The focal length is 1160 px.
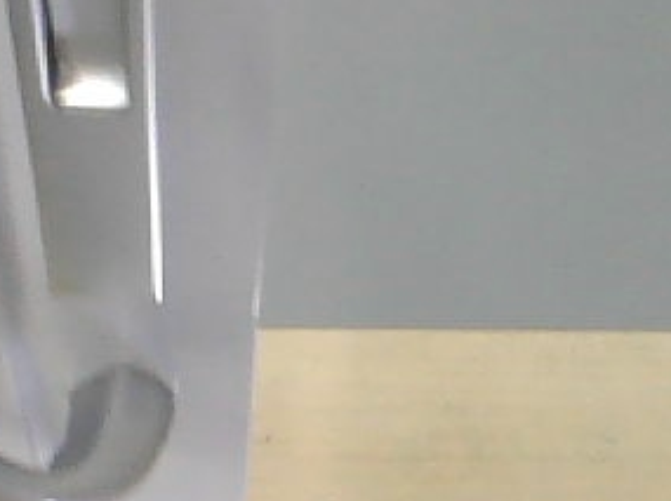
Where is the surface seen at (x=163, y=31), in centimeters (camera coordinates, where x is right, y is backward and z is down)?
(-3.5, -24.2, -4.5)

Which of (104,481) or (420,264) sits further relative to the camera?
(420,264)

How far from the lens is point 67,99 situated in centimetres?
25.5

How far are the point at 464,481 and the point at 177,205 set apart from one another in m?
0.96

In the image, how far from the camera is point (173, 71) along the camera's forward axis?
25.1cm

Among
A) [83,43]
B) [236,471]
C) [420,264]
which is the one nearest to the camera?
[83,43]

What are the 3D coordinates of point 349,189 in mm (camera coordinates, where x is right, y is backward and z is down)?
(19, -1518, -78)

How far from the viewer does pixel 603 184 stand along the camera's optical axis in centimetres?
154.1

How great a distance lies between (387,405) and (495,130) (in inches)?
19.06

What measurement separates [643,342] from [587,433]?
0.507ft

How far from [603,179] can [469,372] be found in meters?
0.39

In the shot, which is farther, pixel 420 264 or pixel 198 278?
pixel 420 264

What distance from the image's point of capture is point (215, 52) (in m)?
0.25

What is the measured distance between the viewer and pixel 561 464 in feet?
3.99

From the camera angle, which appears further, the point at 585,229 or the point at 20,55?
the point at 585,229

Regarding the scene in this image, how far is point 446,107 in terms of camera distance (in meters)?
1.54

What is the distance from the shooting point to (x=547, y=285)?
1.42 m

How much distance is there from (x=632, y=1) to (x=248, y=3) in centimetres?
141.5

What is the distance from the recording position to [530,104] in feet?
5.10

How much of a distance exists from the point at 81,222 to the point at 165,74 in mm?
53

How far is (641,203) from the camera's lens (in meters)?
1.52

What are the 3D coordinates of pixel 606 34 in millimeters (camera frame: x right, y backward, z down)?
(349, -1560, -278)

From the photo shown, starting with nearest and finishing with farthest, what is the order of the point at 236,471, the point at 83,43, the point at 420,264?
1. the point at 83,43
2. the point at 236,471
3. the point at 420,264
